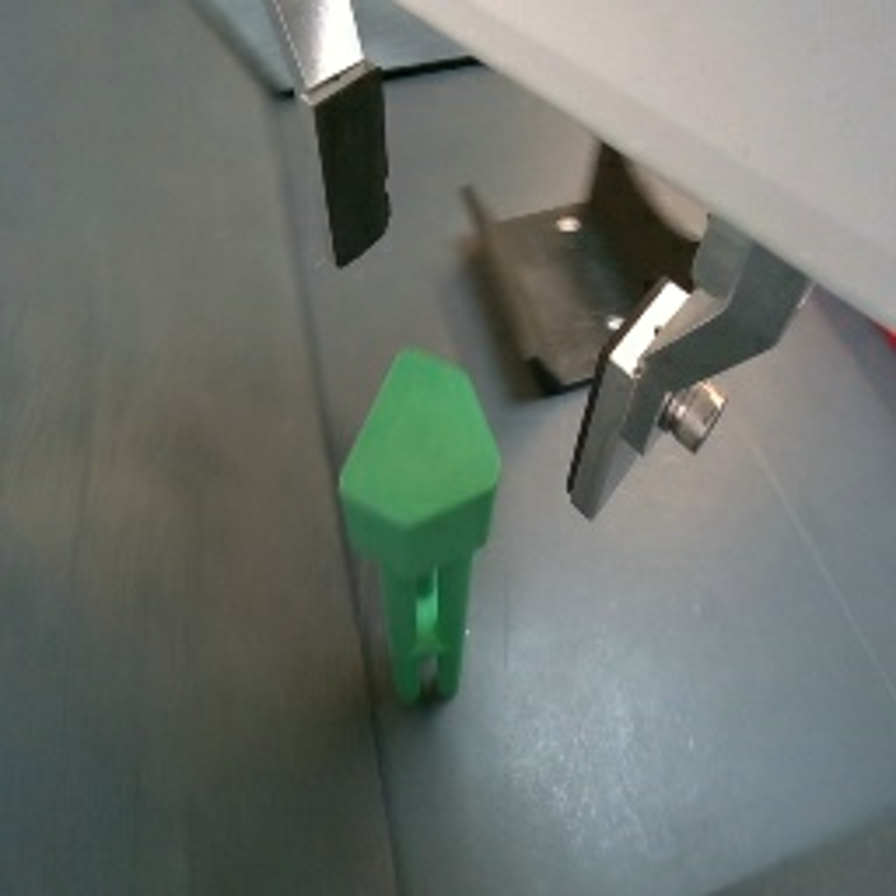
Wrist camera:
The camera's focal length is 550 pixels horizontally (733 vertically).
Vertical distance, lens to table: 0.267 meters.
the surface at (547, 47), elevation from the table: 0.226 meters.
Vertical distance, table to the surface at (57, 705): 0.096 meters.
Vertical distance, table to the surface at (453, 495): 0.148 meters.
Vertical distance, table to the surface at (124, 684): 0.083 meters.
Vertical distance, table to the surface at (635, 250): 0.028 meters.
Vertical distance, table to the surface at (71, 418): 0.097 meters.
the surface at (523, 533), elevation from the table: 0.000 meters.
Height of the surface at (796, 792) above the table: 0.000 meters.
